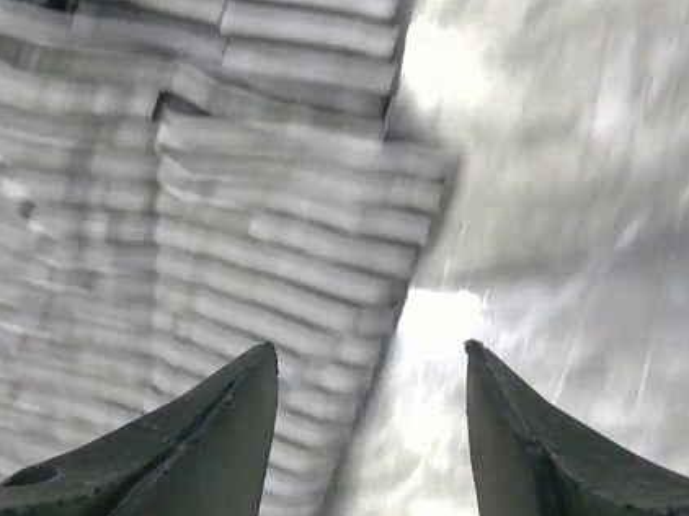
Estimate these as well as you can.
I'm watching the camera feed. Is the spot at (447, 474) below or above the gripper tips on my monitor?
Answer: below
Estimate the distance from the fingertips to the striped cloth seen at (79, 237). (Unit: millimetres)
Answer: 111 mm
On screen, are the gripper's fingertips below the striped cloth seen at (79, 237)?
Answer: yes
